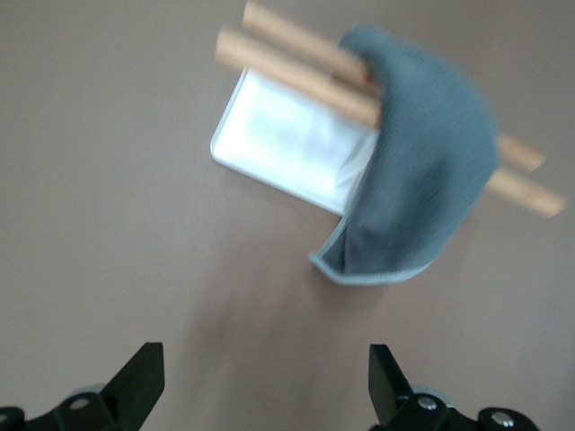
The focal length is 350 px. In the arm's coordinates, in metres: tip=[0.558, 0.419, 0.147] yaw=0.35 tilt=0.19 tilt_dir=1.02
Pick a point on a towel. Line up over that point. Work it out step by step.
Towel: pixel (432, 163)
Going straight down, the gripper lands at: (254, 294)
Gap right in the picture ~ 0.099 m
Gap up in the picture ~ 0.093 m
Picture right, in the arm's axes = (cos(yaw), sin(yaw)) = (cos(0.35), sin(0.35)) = (0.939, 0.343)
Picture up, in the arm's axes = (-sin(yaw), cos(yaw)) = (-0.343, 0.939)
Move = gap right * picture right + gap up * picture up = 0.099 * (0.939, 0.343) + 0.093 * (-0.343, 0.939) = (0.061, 0.121) m
New position = tip + move = (0.558, 0.419) + (0.061, 0.121) = (0.619, 0.540) m
Distance to move = sqrt(0.061**2 + 0.121**2) = 0.136 m
Already lined up (within 0.02 m)? 0.136 >= 0.02, so no
